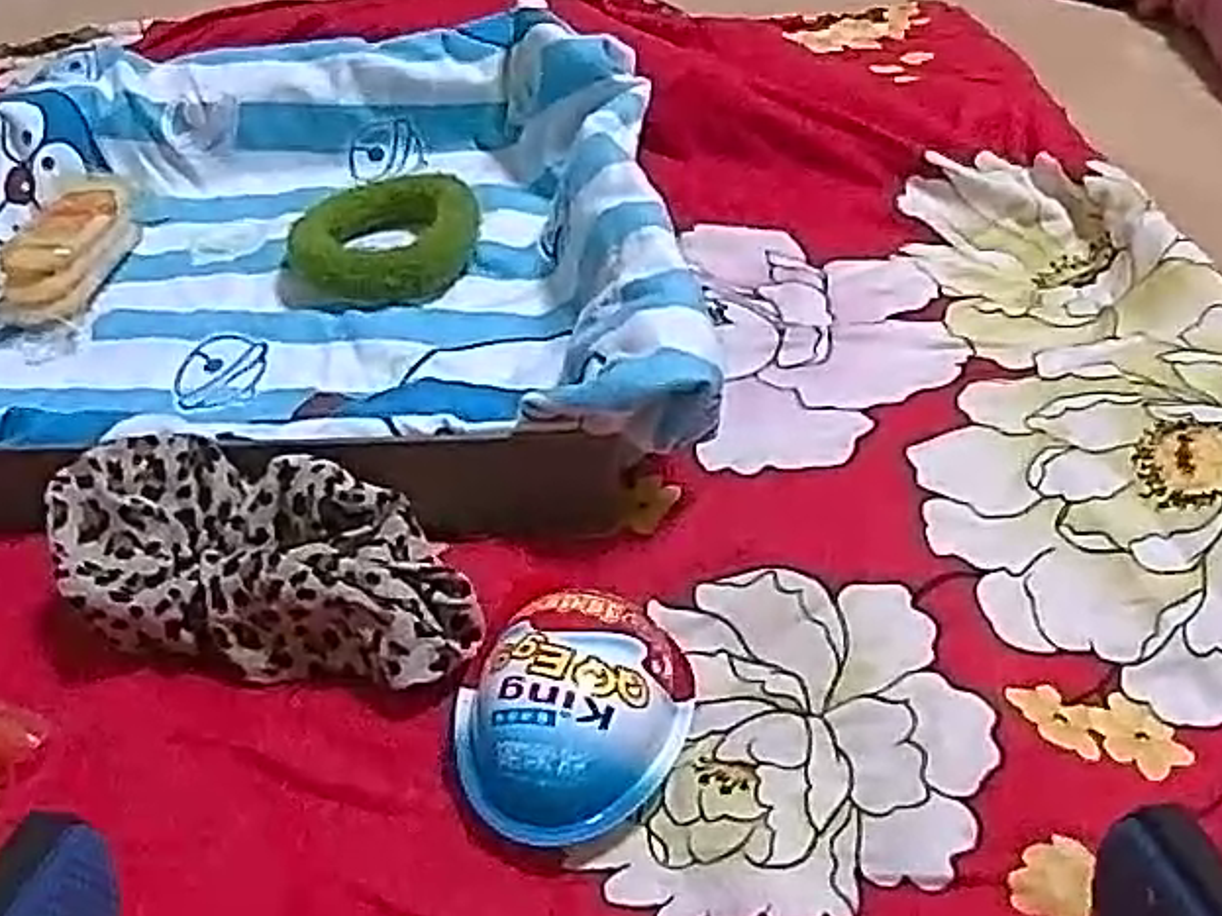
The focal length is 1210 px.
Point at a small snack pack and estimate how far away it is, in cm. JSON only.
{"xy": [65, 248], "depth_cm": 42.6}
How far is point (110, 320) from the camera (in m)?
0.432
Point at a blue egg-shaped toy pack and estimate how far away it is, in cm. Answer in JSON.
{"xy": [571, 716], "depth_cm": 25.8}
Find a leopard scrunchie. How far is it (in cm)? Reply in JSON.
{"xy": [254, 565], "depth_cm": 29.2}
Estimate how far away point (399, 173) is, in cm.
50.9
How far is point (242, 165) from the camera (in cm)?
50.9
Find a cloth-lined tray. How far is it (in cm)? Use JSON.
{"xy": [512, 475], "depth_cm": 34.2}
